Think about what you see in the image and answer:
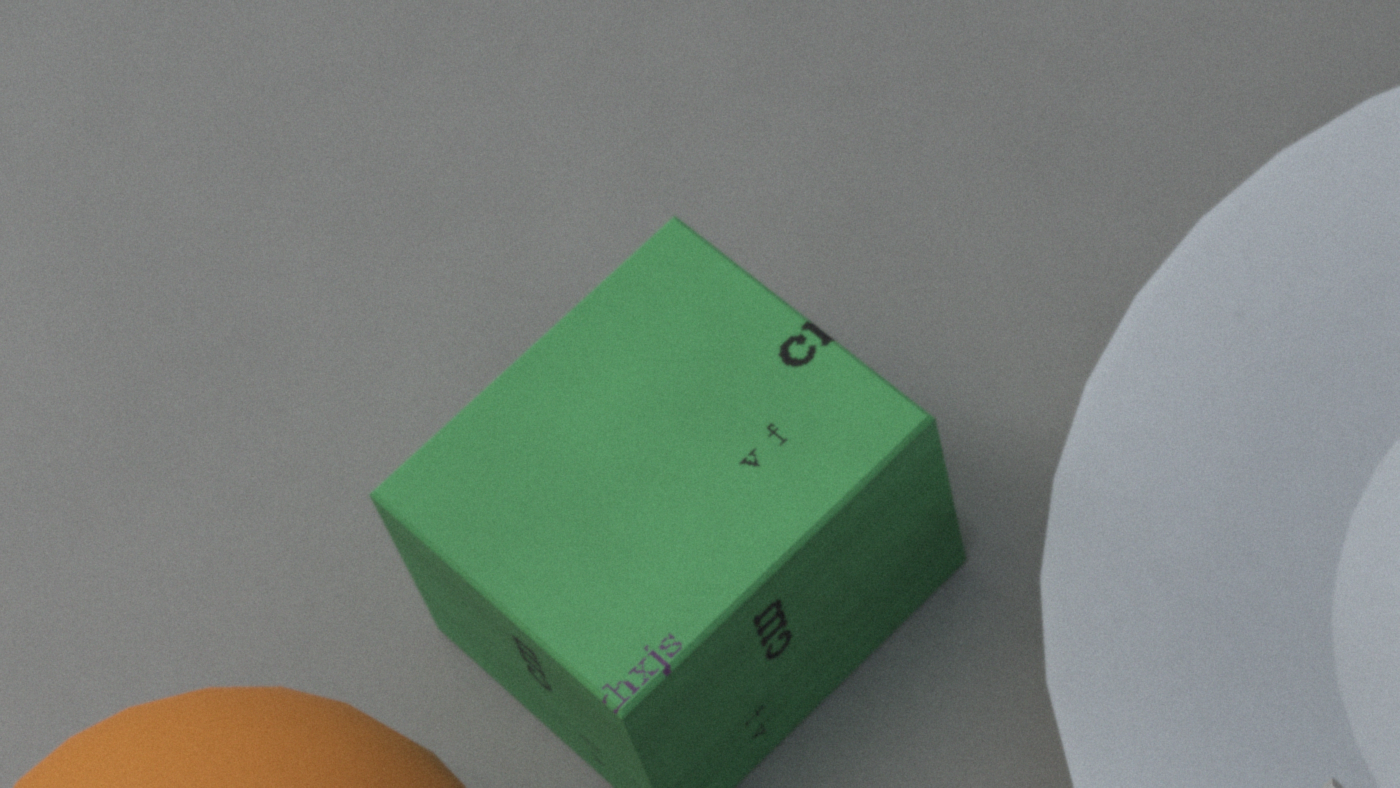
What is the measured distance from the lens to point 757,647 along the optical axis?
1.618 ft

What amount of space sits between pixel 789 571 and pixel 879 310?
0.263ft

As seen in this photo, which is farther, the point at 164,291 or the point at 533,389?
the point at 164,291

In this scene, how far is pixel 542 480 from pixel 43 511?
10.7 cm

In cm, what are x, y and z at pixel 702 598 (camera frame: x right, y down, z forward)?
(0.0, 2.9, 48.2)

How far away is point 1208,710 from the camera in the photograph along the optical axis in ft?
1.630

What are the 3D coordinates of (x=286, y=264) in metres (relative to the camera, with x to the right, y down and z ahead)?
(-0.069, -0.022, 0.579)

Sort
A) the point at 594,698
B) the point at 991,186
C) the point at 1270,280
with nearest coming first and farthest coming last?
1. the point at 594,698
2. the point at 1270,280
3. the point at 991,186

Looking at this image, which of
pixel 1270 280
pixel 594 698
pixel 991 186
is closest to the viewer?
pixel 594 698

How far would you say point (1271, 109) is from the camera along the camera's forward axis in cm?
56.2

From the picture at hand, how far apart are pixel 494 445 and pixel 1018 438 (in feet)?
0.289

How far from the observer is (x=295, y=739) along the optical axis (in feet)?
1.493

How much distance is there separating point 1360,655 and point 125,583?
194 mm

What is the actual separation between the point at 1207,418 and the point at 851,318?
6.5 centimetres

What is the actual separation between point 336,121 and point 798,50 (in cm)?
8.0

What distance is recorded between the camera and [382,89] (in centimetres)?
59.4

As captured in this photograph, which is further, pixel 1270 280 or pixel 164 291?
pixel 164 291

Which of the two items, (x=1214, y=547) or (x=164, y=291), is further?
(x=164, y=291)

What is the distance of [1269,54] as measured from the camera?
0.567 m

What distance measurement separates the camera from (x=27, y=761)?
539 mm

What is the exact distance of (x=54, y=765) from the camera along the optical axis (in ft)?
1.514

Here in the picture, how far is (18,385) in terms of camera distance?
22.66 inches

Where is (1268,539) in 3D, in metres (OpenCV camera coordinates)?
(0.084, 0.022, 0.513)
